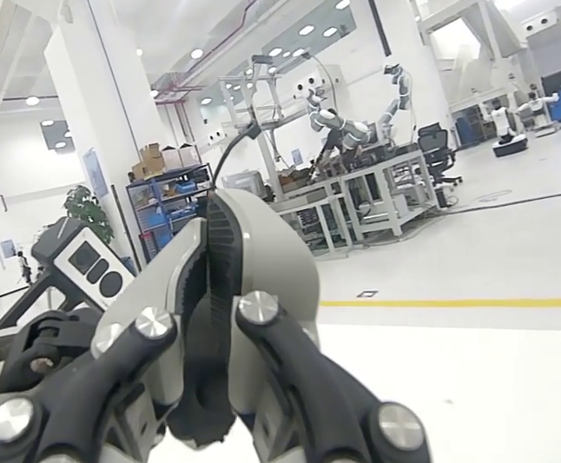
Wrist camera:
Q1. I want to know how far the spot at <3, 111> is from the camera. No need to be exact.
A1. Approximately 233 in

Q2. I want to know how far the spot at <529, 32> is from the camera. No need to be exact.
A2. Approximately 234 in

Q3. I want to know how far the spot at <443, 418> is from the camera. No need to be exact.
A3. Approximately 17 in

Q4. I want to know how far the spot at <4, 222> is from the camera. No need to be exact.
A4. Approximately 234 in

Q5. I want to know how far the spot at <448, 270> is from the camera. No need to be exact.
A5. Approximately 113 in

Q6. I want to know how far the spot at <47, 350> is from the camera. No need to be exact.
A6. Approximately 5 in

